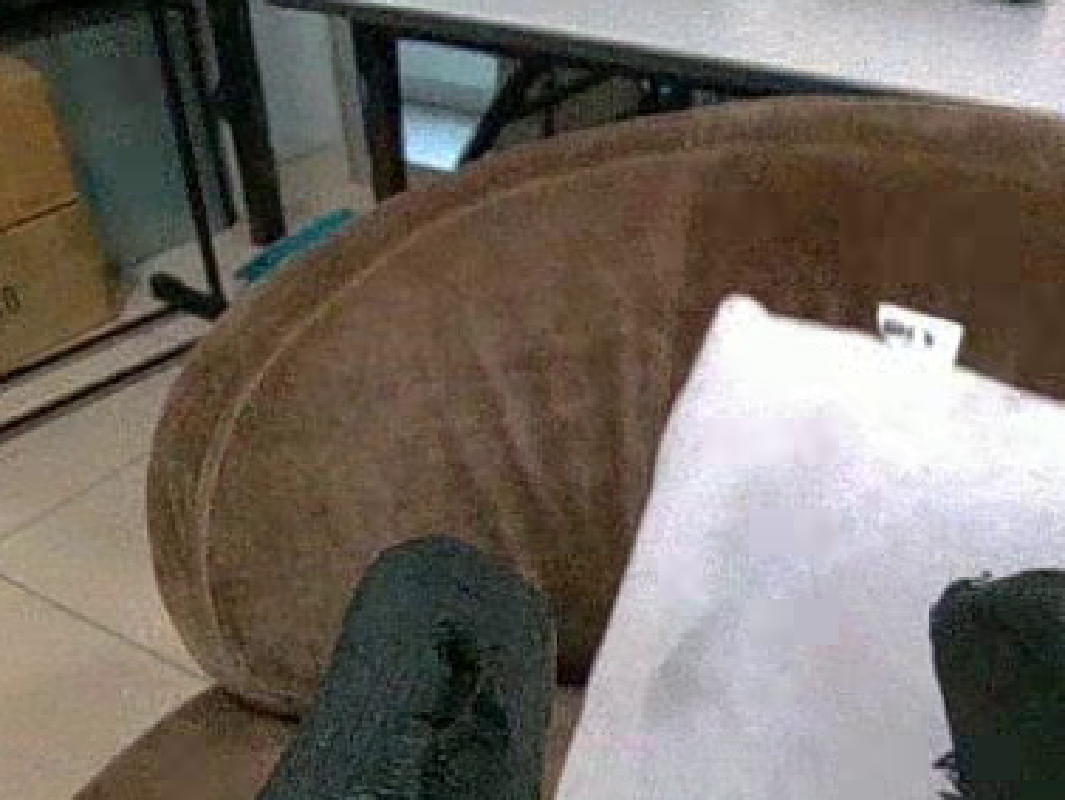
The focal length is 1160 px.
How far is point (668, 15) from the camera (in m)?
0.891
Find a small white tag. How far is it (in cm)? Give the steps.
Position in the image: (919, 332)
Edge pixels: (875, 319), (961, 347)
Size in pixels = √((961 − 875)² + (347 − 319)²) = 90 px
Actual size ≈ 3.1 cm
Distance from the camera = focal length × actual size ÷ size in pixels = 1160 × 3.1 ÷ 90 = 40.0 cm
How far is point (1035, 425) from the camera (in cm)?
32.8
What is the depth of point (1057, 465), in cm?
31.5
